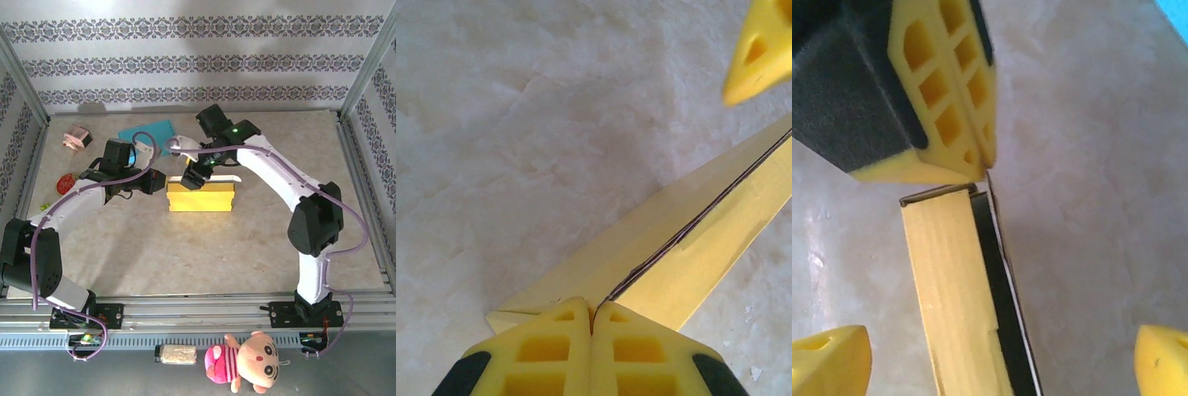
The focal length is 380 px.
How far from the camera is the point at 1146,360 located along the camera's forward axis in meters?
0.087

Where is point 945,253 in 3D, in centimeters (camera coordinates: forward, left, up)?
(14.4, 1.7, -2.1)

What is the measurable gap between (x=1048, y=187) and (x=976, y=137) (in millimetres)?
167

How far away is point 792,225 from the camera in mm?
291

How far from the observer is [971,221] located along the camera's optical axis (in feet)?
0.477

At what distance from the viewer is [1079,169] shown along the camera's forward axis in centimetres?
28.5

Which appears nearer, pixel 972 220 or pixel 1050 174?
pixel 972 220

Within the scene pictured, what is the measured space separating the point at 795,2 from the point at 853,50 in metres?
0.017

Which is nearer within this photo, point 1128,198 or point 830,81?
point 830,81

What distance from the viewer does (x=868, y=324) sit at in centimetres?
27.3

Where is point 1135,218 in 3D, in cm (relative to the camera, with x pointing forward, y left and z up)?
(27.5, -10.6, -1.5)

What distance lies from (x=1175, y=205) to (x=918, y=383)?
223 millimetres

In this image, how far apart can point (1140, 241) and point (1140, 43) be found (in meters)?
0.159

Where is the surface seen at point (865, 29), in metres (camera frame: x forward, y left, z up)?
(0.080, 0.026, 0.035)

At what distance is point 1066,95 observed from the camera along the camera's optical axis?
29.8cm

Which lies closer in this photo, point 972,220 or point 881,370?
point 972,220

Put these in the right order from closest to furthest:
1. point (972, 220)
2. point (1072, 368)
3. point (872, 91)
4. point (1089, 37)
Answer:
1. point (872, 91)
2. point (972, 220)
3. point (1072, 368)
4. point (1089, 37)

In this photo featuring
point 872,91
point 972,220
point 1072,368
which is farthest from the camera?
point 1072,368

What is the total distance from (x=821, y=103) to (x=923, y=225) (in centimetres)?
6.4

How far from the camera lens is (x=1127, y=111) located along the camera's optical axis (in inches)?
11.48

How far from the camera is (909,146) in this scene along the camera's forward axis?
0.098m

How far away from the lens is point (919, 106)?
97 millimetres

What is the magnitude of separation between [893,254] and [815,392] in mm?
217
